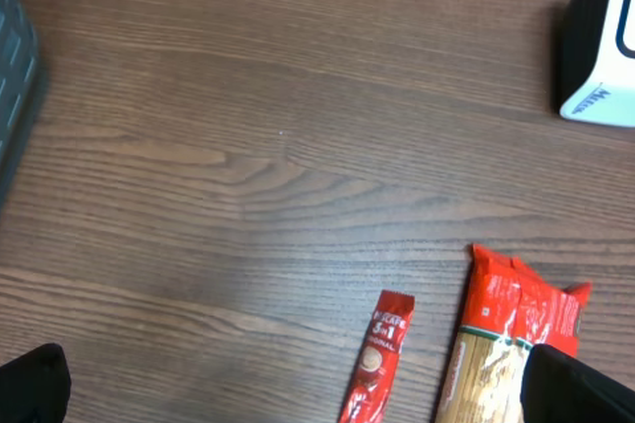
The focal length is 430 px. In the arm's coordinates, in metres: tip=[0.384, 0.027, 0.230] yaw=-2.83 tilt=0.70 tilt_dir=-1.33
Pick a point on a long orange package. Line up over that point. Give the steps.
Long orange package: pixel (359, 422)
Where the gripper would land: (266, 337)
Offset right in the picture: about 0.068 m
Offset up in the picture: about -0.058 m
Picture right, in the arm's axes = (cos(yaw), sin(yaw)) = (cos(-2.83), sin(-2.83)) = (-0.952, -0.307)
Picture up, in the arm's axes = (-sin(yaw), cos(yaw)) = (0.307, -0.952)
Move = offset right * picture right + offset up * picture up = 0.068 * (-0.952, -0.307) + (-0.058) * (0.307, -0.952) = (-0.083, 0.034) m
Goal = tip + move = (0.384, 0.027) + (-0.083, 0.034) = (0.301, 0.061) m
Length of the move = sqrt((-0.083)^2 + 0.034^2) = 0.090 m
Lined up to begin with (within 0.02 m)? 0.090 >= 0.02, so no
